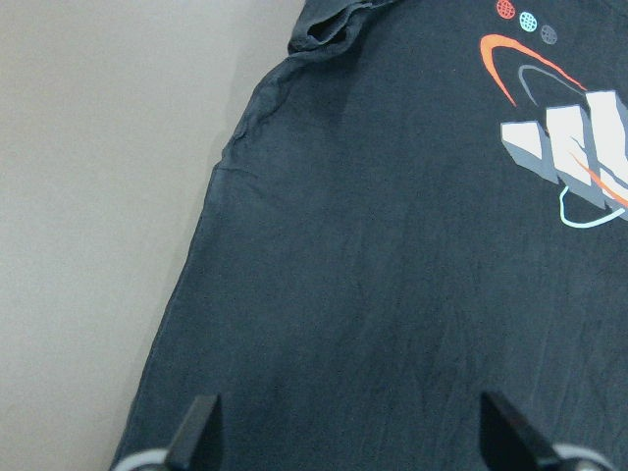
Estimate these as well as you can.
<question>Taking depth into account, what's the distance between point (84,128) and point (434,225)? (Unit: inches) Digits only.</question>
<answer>7.9</answer>
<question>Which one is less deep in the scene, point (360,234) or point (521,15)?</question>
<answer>point (360,234)</answer>
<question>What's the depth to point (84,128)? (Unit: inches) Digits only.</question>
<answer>9.0</answer>
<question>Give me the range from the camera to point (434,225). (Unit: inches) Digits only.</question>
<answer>11.0</answer>
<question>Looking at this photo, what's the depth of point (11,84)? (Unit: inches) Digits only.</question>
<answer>8.7</answer>
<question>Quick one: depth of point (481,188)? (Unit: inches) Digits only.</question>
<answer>11.7</answer>
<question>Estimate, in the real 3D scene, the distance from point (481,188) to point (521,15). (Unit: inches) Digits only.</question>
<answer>5.6</answer>
